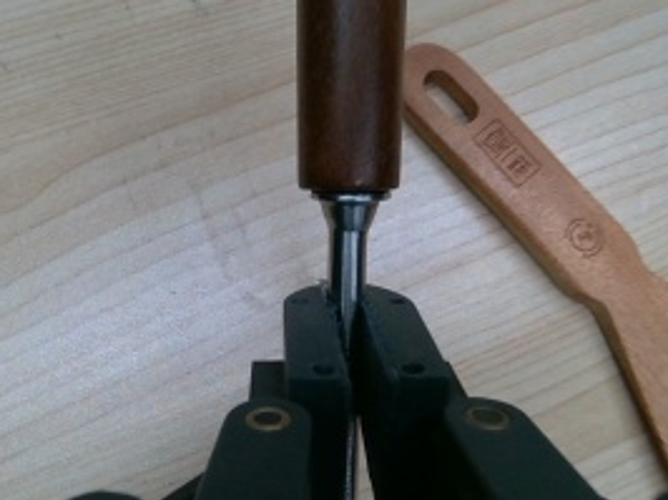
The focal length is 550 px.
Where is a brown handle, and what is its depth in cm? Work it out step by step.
Location: (350, 31)
Edge pixels: (300, 96), (400, 96)
Span in the image = 400 - 300 = 100 px
True span ≈ 1.6 cm
Depth = focal length · true span / span in the image = 550 · 1.6 / 100 = 8.8 cm
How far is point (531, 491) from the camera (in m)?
0.057
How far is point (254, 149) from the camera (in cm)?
16.8
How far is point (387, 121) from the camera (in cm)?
8.5
